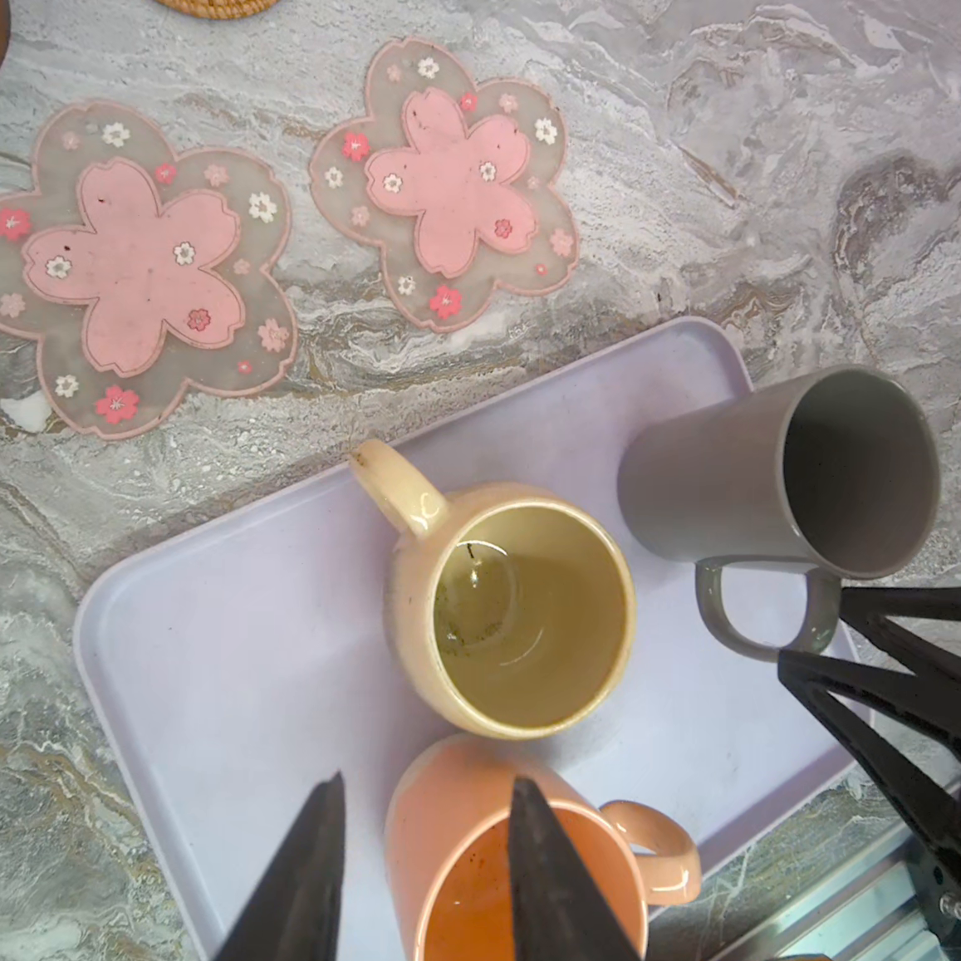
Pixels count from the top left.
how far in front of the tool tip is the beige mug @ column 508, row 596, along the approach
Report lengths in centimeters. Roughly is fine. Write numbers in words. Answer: Seventeen centimetres.
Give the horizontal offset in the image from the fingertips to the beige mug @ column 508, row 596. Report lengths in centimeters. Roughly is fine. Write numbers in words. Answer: Right: four centimetres.
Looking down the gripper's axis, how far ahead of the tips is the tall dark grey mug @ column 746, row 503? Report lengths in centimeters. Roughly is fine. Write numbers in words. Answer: Fourteen centimetres.
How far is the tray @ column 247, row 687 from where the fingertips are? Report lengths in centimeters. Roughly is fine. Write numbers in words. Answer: Twenty centimetres.
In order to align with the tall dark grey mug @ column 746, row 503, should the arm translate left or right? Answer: Right.
